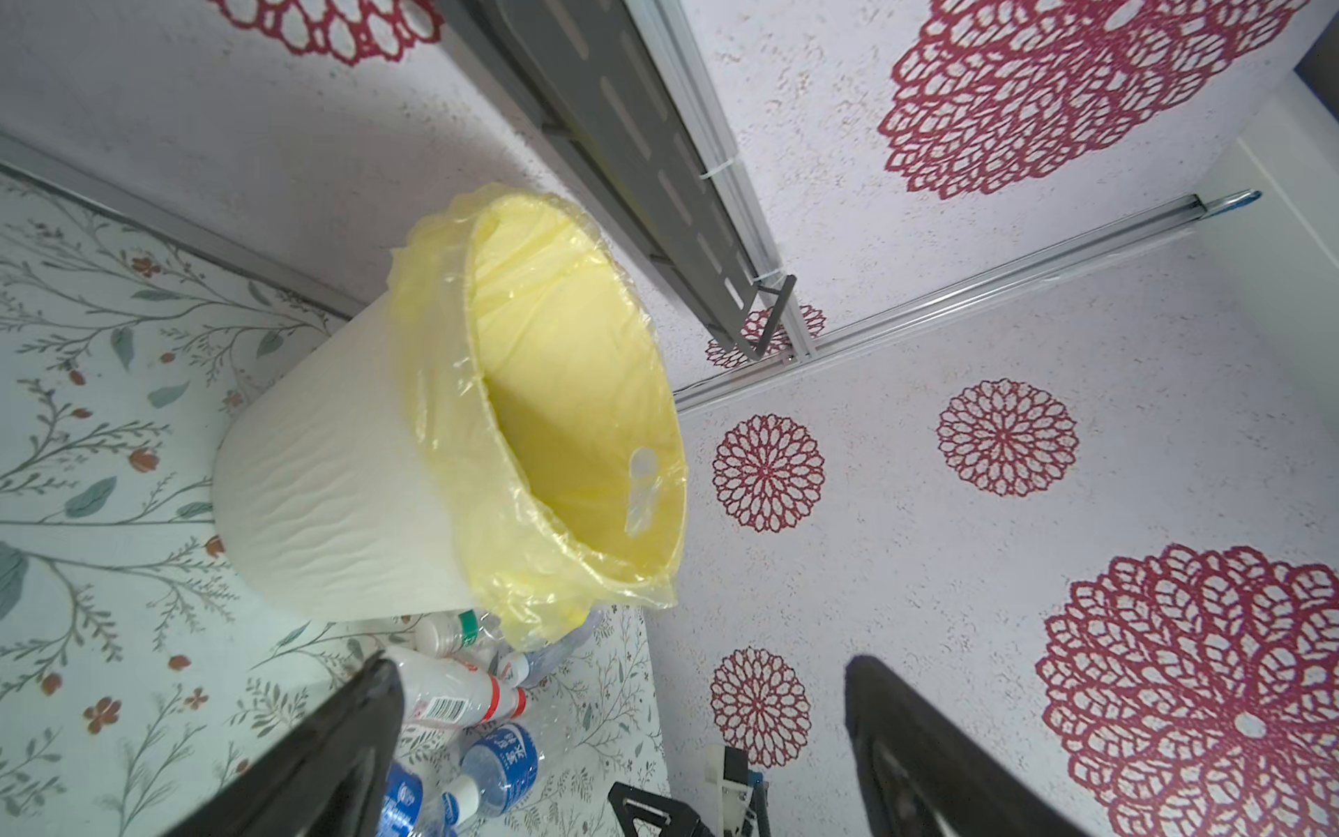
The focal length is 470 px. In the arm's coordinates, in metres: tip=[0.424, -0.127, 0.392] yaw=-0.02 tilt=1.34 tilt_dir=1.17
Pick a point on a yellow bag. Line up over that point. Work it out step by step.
Yellow bag: at (527, 356)
Going straight down, the gripper lands at: (27, 765)
Offset right in the image ≈ 0.144 m
Offset up in the image ≈ 0.316 m
Image right, in the arm's axes = (cos(yaw), sin(yaw)) = (cos(-0.02), sin(-0.02)) = (1.000, -0.020)
Image up, in the arm's axes = (-sin(yaw), cos(yaw)) = (0.020, 1.000)
Move = offset right * image right + offset up * image up = 0.144 * (1.000, -0.020) + 0.316 * (0.020, 1.000) = (0.150, 0.313) m
Goal = tip + move = (0.424, -0.127) + (0.150, 0.313) = (0.574, 0.186) m
Distance to move = sqrt(0.150^2 + 0.313^2) = 0.347 m
Lined up before moving (within 0.02 m)? 0.347 >= 0.02, so no
